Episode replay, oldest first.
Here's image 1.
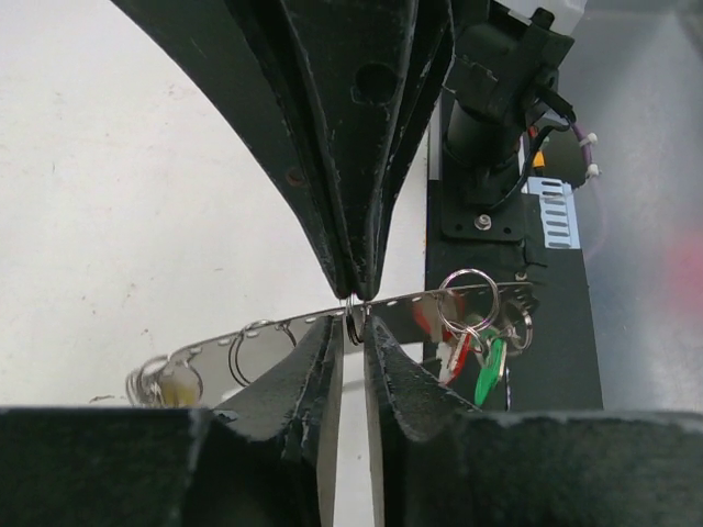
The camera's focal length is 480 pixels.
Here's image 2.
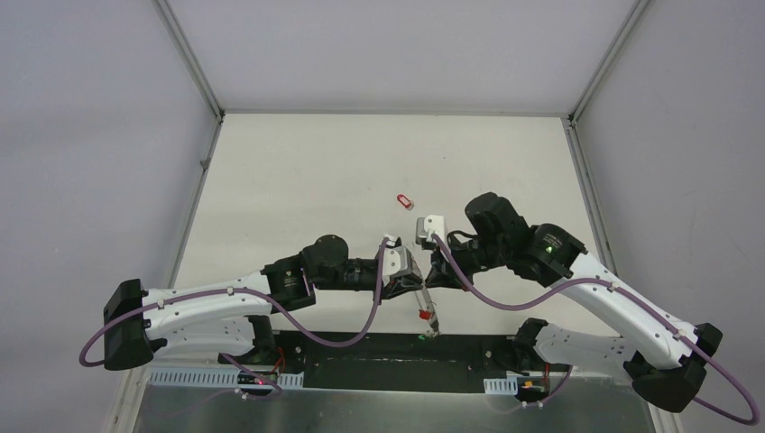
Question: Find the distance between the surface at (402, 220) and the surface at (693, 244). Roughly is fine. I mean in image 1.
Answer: That's roughly 25 centimetres.

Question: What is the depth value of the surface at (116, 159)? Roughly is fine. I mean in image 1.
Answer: That's 44 centimetres.

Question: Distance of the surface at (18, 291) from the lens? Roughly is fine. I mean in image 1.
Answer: About 38 centimetres from the camera.

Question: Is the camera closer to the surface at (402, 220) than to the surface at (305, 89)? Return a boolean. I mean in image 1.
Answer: False

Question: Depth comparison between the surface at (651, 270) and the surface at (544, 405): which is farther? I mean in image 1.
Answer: It's the surface at (651, 270).

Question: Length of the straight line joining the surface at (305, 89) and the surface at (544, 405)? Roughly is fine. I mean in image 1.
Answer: They're about 31 centimetres apart.

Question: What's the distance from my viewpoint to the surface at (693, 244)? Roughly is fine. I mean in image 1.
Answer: It's roughly 40 centimetres from the lens.

